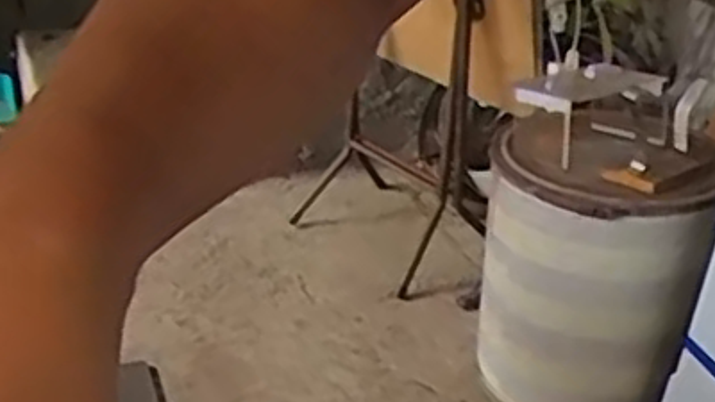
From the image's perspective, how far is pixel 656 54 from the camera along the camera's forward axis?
107.06 inches

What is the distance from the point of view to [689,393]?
153.0 centimetres

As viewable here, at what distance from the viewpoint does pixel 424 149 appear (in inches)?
103.91

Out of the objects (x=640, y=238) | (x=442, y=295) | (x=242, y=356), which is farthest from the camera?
(x=442, y=295)

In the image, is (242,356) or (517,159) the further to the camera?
(242,356)

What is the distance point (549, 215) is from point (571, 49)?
0.513 meters

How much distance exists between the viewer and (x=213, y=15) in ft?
1.179

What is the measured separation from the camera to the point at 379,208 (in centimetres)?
247.4

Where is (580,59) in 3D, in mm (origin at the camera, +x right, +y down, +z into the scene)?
(451, -286, 2069)

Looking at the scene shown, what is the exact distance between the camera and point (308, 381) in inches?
74.50

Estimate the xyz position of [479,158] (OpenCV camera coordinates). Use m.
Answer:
(0.314, -0.110, 2.629)

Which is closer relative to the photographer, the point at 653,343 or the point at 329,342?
the point at 653,343

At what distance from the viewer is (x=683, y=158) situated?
168.1 centimetres

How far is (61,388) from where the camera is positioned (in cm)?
23.6

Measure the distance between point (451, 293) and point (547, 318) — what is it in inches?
21.28

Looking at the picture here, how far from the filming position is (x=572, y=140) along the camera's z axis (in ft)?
5.504

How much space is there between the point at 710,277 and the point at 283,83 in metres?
1.237

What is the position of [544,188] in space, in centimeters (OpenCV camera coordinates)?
(29.7, -2.0, 162.6)

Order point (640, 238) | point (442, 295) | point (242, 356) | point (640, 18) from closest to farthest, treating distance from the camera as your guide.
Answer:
point (640, 238), point (242, 356), point (442, 295), point (640, 18)

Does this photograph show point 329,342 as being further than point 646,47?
No

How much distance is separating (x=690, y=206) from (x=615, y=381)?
12.48 inches

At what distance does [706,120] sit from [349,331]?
0.977 metres

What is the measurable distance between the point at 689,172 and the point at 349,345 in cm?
72.9
